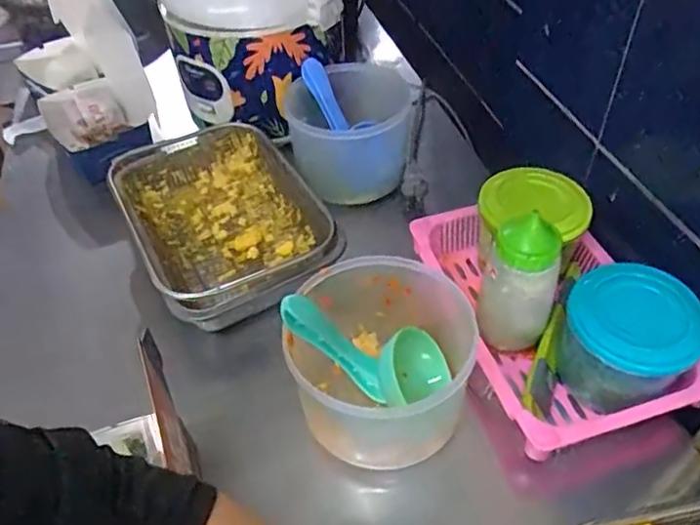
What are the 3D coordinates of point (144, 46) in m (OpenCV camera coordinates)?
(-0.436, -0.457, 1.234)

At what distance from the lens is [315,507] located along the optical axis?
0.560 meters

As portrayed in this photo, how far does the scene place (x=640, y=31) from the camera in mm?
555

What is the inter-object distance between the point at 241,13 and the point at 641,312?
2.133 feet

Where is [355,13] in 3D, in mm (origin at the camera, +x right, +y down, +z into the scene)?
(12, -503, 1176)

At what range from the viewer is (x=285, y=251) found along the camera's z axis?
73.6 centimetres

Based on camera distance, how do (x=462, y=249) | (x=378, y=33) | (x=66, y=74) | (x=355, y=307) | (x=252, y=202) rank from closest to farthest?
(x=355, y=307) < (x=462, y=249) < (x=252, y=202) < (x=66, y=74) < (x=378, y=33)

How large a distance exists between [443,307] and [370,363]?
0.377ft

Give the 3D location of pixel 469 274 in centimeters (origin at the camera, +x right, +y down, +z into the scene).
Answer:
(14.5, 1.5, 71.0)

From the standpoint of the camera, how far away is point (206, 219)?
2.584 ft

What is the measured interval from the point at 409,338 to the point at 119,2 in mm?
967

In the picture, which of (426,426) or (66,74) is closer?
(426,426)

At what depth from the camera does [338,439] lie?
54.9 centimetres

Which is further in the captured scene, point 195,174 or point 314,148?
point 195,174

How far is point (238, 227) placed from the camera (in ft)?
2.529

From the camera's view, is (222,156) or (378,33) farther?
(378,33)

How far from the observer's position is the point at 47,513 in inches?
10.26

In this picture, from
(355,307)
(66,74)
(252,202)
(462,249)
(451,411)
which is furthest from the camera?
(66,74)

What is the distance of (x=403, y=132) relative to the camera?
2.391 ft

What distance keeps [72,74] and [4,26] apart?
1.102 ft

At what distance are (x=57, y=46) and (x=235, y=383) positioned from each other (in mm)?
847

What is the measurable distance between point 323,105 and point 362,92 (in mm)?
61

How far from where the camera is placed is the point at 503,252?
0.547 metres
